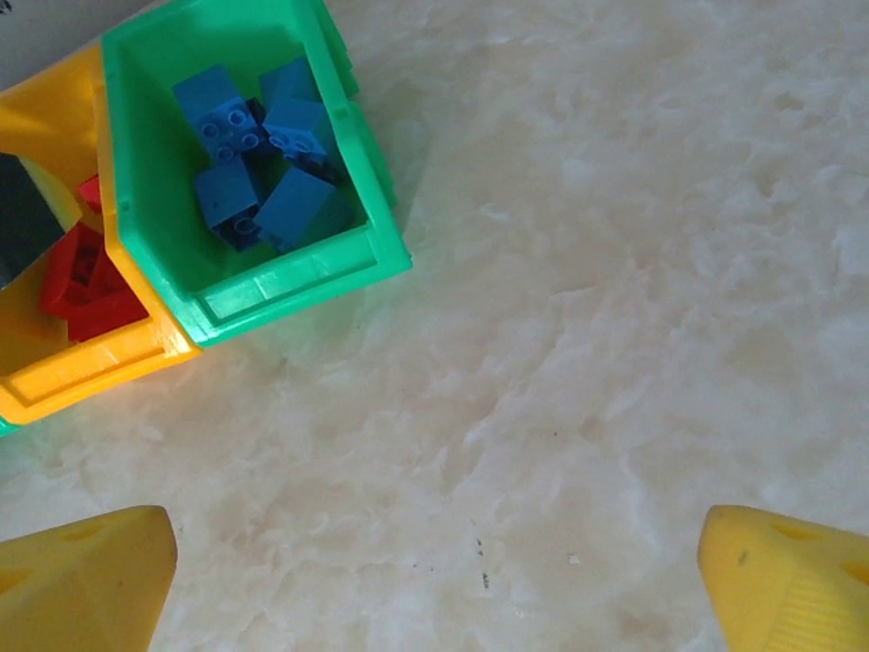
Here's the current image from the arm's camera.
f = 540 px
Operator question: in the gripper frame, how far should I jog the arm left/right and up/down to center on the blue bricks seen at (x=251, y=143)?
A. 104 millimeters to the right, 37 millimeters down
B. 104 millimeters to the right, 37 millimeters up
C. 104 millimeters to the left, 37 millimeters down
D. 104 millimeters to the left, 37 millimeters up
D. 104 millimeters to the left, 37 millimeters up
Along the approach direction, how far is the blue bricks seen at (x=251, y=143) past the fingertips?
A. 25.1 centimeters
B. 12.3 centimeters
A. 25.1 centimeters
